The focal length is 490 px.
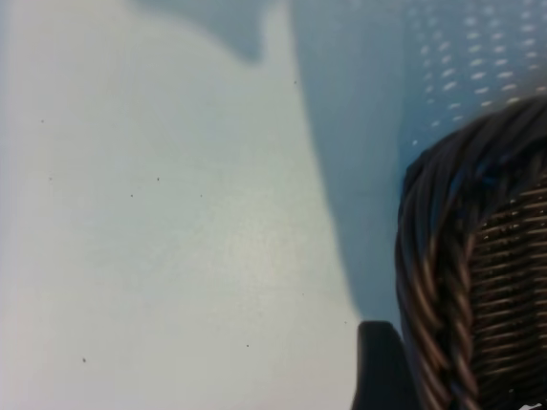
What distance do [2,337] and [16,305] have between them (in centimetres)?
1.6

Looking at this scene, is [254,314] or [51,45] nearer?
[51,45]

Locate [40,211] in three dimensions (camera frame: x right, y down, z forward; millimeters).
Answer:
(-76, 2, 162)

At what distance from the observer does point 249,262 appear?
176 millimetres

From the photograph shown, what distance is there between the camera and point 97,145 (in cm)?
15.4

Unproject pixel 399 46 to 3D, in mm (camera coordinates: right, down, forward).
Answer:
(38, -48, 149)

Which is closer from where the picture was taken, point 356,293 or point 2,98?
point 2,98

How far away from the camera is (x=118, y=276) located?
0.17 meters

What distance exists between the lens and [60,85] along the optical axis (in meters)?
0.14

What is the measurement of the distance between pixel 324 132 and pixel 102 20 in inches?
2.89

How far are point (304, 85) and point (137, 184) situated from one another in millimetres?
63

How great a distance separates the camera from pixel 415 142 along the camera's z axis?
0.16 metres

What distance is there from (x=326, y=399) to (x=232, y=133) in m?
0.12

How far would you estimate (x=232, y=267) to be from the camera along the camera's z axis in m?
0.18

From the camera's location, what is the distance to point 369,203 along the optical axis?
0.561 feet

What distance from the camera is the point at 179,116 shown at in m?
0.15

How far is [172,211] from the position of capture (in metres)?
0.17

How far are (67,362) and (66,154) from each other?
8.4 cm

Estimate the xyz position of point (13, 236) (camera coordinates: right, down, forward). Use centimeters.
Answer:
(-8.6, 1.0, 16.5)

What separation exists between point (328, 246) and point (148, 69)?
8.5cm
